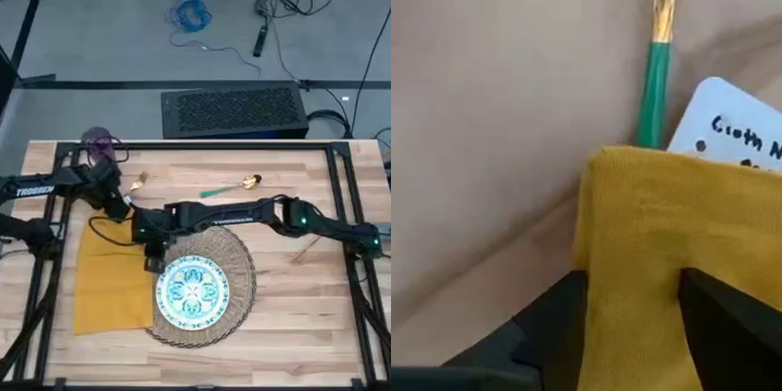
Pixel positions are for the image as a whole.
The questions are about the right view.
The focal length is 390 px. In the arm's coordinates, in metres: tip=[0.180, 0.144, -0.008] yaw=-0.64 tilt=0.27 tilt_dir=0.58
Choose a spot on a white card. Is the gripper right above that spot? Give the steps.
White card: pixel (760, 136)
Going straight down, the gripper lands at: (628, 288)
Error right in the picture ≈ 0.034 m
Error up in the picture ≈ 0.041 m
Picture right, in the arm's axes = (cos(yaw), sin(yaw)) = (cos(-0.64), sin(-0.64)) = (0.802, -0.597)
Picture up, in the arm's axes = (-sin(yaw), cos(yaw)) = (0.597, 0.802)
Move = error right * picture right + error up * picture up = 0.034 * (0.802, -0.597) + 0.041 * (0.597, 0.802) = (0.052, 0.013) m
New position = tip + move = (0.180, 0.144) + (0.052, 0.013) = (0.232, 0.157) m
Length of the move = sqrt(0.052^2 + 0.013^2) = 0.054 m
Lined up (within 0.02 m)? 0.054 >= 0.02, so no
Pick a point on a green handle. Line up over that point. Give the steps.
Green handle: pixel (656, 73)
Going straight down, the gripper lands at: (628, 288)
Error right in the picture ≈ 0.007 m
Error up in the picture ≈ 0.058 m
Picture right, in the arm's axes = (cos(yaw), sin(yaw)) = (cos(-0.64), sin(-0.64)) = (0.802, -0.597)
Picture up, in the arm's axes = (-sin(yaw), cos(yaw)) = (0.597, 0.802)
Move = error right * picture right + error up * picture up = 0.007 * (0.802, -0.597) + 0.058 * (0.597, 0.802) = (0.040, 0.042) m
New position = tip + move = (0.180, 0.144) + (0.040, 0.042) = (0.220, 0.186) m
Length of the move = sqrt(0.040^2 + 0.042^2) = 0.058 m
Already lined up (within 0.02 m)? 0.058 >= 0.02, so no
